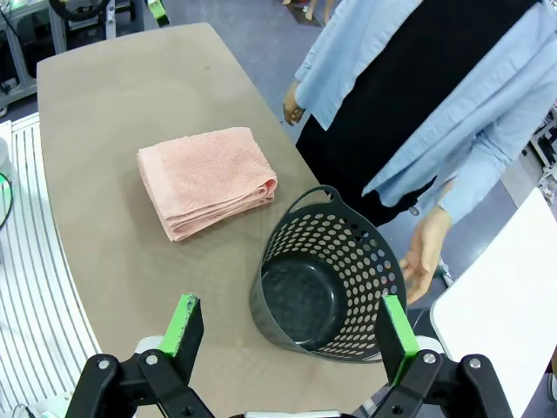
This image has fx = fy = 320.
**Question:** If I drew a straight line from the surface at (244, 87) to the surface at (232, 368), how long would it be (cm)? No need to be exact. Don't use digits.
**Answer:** seventy-one centimetres

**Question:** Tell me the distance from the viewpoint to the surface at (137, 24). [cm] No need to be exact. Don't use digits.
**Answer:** one hundred ninety-one centimetres

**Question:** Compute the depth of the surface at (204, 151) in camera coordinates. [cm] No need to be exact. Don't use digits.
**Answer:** sixty-three centimetres

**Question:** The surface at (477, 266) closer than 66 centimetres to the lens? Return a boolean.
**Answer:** false

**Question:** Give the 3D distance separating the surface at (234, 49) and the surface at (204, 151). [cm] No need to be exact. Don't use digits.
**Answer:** one hundred ninety-seven centimetres

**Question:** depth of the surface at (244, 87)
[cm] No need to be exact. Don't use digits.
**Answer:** eighty-three centimetres

